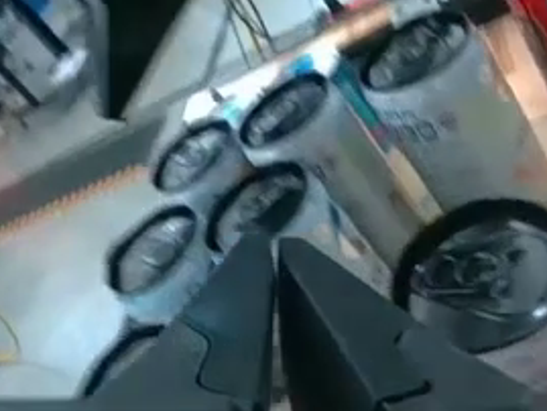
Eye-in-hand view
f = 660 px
how far away is point (251, 304) from the camera in this shot
[1] 3.1 inches [2] 2.0 inches
Answer: 1
Does point (19, 273) lie beyond 80 inches of the camera?
[1] No [2] Yes
Answer: 2
How much distance lies between point (251, 304) and point (472, 255), point to point?
[1] 15.9 inches [2] 9.2 inches [3] 5.3 inches [4] 3.1 inches
Answer: 3
